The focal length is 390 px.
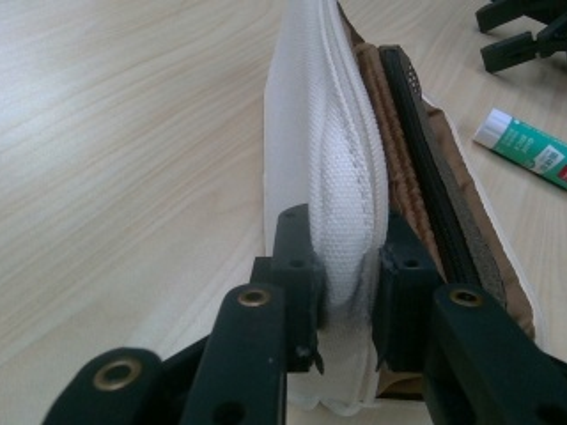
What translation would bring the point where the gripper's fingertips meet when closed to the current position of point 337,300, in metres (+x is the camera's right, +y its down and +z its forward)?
(-0.002, 0.013, -0.023)

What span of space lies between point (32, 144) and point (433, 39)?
337 mm

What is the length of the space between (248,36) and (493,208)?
223 mm

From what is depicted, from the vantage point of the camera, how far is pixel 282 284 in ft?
0.259

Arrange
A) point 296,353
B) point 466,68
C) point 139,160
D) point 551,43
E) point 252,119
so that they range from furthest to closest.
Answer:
point 466,68
point 551,43
point 252,119
point 139,160
point 296,353

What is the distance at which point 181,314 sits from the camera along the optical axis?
0.555ft

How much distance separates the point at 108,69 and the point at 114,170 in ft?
0.294

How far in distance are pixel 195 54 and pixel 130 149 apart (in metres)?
0.104

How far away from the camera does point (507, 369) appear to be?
0.173 feet

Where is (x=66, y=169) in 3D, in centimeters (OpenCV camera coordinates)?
(-11.3, -2.3, 20.5)

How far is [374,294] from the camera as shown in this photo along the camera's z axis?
89 mm

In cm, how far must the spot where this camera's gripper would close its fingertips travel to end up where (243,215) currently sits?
9.9

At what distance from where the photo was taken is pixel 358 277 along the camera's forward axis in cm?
9.0

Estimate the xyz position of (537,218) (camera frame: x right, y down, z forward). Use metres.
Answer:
(0.161, 0.004, 0.235)

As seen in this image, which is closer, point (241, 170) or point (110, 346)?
point (110, 346)

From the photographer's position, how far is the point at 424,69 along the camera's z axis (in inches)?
12.60

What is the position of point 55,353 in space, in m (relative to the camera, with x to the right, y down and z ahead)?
(-0.089, 0.055, 0.153)

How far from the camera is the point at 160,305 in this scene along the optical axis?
0.559 feet

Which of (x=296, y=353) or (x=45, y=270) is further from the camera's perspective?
(x=45, y=270)

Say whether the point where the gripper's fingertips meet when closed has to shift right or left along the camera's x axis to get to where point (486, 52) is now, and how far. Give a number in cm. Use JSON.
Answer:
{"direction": "right", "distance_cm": 16.0}

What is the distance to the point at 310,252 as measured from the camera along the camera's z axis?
0.085 metres

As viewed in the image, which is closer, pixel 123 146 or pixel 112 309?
pixel 112 309

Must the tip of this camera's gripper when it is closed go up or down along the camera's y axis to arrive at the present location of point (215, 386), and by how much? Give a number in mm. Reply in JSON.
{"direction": "down", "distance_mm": 16}

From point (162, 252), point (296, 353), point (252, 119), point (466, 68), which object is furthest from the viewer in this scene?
point (466, 68)

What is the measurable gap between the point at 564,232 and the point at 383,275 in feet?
0.703

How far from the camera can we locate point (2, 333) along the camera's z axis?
15.5cm
